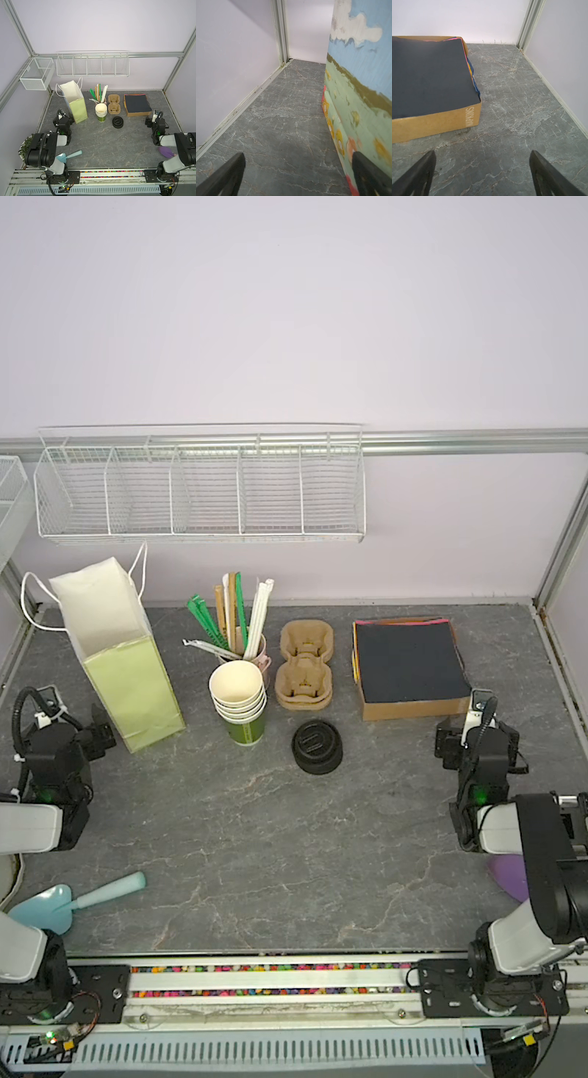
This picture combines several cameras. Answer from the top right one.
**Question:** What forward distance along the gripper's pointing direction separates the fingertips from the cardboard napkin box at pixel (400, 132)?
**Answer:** 46 millimetres along the approach axis.

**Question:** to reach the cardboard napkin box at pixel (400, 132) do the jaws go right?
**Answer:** no

